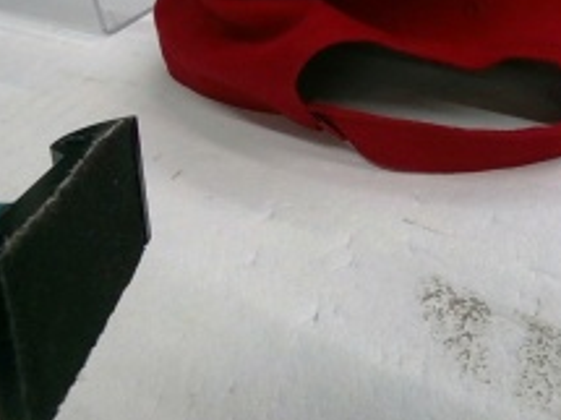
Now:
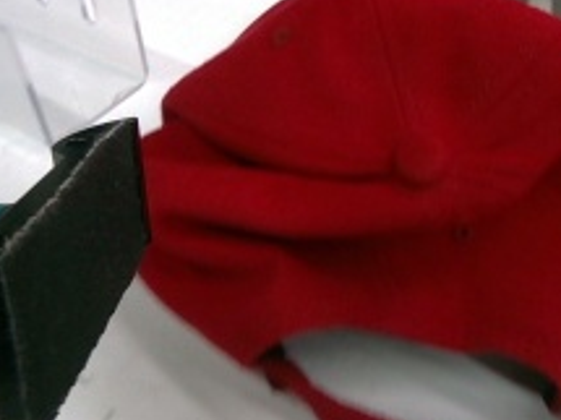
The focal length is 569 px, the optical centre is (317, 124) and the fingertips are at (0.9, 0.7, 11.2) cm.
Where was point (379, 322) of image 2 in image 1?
[405, 44]
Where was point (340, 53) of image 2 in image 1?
out of view
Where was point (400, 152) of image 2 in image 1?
out of view
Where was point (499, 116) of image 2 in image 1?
out of view
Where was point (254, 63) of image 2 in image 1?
out of view
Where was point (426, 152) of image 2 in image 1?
out of view
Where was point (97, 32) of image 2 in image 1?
out of view
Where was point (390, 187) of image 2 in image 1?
out of view
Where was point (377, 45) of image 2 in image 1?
out of view
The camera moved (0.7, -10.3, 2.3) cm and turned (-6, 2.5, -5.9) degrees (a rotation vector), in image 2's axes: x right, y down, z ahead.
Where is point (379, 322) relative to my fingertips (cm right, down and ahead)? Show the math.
In image 1: (405, 44)
Lens distortion: small
Without the rotation = (405, 44) rotated by (6, -2.5, 5.9) degrees = (392, -9)
Shift in y = -9 - 322 = -331 px
Pixels from centre = -9 - 124 = -133 px
Depth = (focal length × move down - pixels from centre × move ahead) / shift = (569 × (-10.3) - (-133) × 2.3) / (-331) = (-5860.7 - (-305.9)) / (-331) = -5554.8 / (-331) = 16.8 cm
Right of the camera = (x - centre x) × depth / focal length = (379 - 317) × 16.8 / 569 = 1.8 cm
Down from the camera = (y - centre y) × depth / focal length = (322 - 124) × 16.8 / 569 = 5.8 cm
Offset = (right, down, depth) - fingertips = (1.8, 5.8, 16.8) - (0.9, 0.7, 11.2) = (0.9, 5.1, 5.6) cm
Is that point where the fingertips would close? no
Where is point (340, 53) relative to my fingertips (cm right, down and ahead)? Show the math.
In image 1: out of view, so can't triangulate
Depth by eye ≈ 18.5 cm
Right of the camera = (x - centre x) × depth / focal length = (340 - 317) × 18.5 / 569 = 0.7 cm
Down from the camera = (y - centre y) × depth / focal length = (53 - 124) × 18.5 / 569 = -2.3 cm
Offset = (right, down, depth) - fingertips = (0.7, -2.3, 18.5) - (0.9, 0.7, 11.2) = (-0.2, -3.0, 7.3) cm
Is that point where the fingertips would close? no
